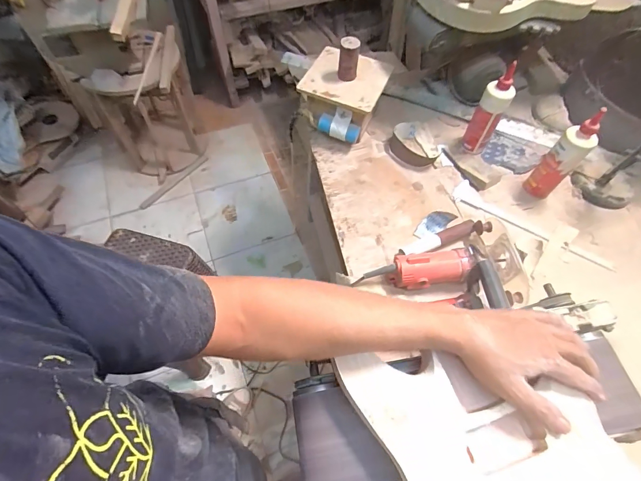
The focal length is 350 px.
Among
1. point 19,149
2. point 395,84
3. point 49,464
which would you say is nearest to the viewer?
point 49,464

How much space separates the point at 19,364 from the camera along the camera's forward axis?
168mm

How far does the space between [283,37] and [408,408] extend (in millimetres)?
1927

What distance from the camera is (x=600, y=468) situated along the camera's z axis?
338 millimetres

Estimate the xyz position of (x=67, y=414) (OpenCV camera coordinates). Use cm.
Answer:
(-12.9, 8.8, 17.9)

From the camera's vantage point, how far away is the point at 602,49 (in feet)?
3.241

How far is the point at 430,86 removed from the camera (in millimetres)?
1066

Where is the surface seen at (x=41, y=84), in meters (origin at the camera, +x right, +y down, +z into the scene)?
(-1.254, -0.701, 1.583)

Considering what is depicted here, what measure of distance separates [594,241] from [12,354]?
1.033 metres

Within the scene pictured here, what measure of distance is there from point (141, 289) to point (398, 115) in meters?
0.949

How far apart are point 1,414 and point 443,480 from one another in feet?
1.132

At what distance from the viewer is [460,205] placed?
2.882 feet

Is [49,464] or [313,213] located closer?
[49,464]

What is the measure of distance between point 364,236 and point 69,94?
5.461 feet

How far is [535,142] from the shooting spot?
974 mm

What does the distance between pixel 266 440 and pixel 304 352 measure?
40.64 inches

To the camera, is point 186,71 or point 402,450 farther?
point 186,71

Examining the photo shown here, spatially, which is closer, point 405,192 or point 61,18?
point 405,192

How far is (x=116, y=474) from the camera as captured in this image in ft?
0.644

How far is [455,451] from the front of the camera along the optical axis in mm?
345

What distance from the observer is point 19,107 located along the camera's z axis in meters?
1.514

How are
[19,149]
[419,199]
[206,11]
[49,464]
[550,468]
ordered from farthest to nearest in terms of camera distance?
1. [206,11]
2. [19,149]
3. [419,199]
4. [550,468]
5. [49,464]

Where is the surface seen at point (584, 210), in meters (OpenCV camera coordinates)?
(0.656, -0.074, 0.874)
